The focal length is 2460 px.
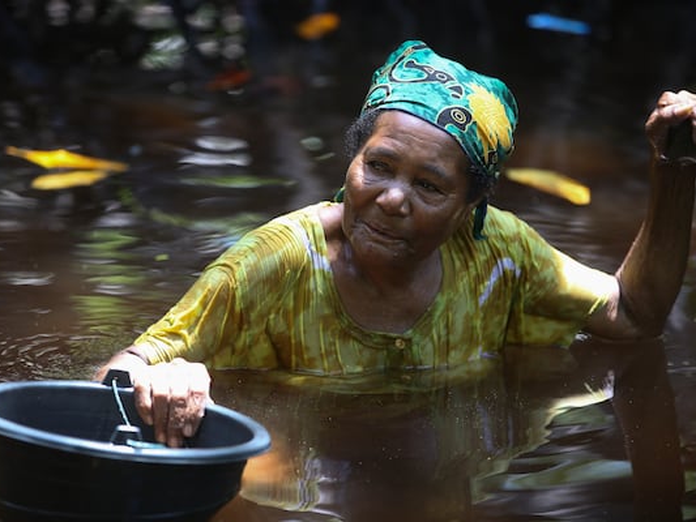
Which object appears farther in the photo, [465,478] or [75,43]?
[75,43]

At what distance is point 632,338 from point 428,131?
5.18ft

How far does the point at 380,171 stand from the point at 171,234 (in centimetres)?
309

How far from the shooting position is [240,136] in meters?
11.8

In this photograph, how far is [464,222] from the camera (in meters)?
6.77

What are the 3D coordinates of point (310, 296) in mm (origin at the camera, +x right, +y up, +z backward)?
(-101, -96, -6583)

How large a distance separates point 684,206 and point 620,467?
1030 millimetres

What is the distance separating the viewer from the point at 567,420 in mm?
6717

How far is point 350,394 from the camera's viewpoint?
671cm

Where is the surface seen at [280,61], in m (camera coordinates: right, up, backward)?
(-0.41, 1.19, -14.72)

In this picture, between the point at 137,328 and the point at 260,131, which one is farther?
the point at 260,131

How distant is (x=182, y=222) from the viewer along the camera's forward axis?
945 cm

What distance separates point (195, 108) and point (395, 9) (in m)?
4.99

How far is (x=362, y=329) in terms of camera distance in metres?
6.68

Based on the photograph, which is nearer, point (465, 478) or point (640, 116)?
point (465, 478)

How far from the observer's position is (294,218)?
6610 millimetres

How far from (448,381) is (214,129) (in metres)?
5.16

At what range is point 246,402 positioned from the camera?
21.6 feet

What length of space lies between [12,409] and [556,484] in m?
1.63

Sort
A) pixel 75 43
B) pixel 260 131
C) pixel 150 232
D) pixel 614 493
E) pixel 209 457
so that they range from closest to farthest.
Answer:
pixel 209 457 < pixel 614 493 < pixel 150 232 < pixel 260 131 < pixel 75 43

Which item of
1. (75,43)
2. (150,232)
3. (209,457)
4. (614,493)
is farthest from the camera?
(75,43)

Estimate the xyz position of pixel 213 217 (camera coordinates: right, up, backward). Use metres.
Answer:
(-0.52, 0.17, -9.55)

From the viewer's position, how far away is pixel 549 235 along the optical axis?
372 inches
